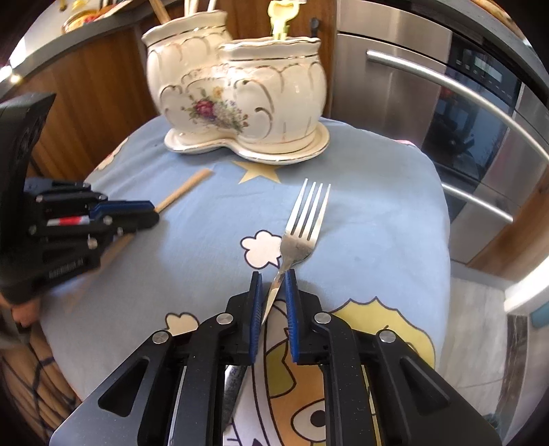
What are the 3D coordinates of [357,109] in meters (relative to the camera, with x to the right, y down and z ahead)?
(0.160, -0.226, 0.342)

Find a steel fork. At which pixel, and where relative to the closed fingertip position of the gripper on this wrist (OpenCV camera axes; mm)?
(305, 223), offset (22, -39, 25)

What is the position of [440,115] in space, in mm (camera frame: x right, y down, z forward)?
(314, -213, 267)

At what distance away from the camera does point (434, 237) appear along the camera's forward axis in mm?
139

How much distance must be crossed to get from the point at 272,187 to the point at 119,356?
0.600 feet

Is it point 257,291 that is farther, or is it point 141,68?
point 141,68

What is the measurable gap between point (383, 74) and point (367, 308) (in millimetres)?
376

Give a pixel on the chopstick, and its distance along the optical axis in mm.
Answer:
(185,189), 183 mm

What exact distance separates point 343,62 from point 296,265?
1.185ft

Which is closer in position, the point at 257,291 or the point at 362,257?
the point at 257,291

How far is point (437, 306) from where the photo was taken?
10.7cm

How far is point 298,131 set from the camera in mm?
160

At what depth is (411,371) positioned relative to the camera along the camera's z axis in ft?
0.15

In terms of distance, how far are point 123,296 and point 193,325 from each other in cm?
6.3

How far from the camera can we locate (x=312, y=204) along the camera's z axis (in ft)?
0.54

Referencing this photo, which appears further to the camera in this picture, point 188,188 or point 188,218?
point 188,188

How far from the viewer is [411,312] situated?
108 millimetres

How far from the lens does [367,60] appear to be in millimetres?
254

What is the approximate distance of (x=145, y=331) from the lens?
10.8 cm
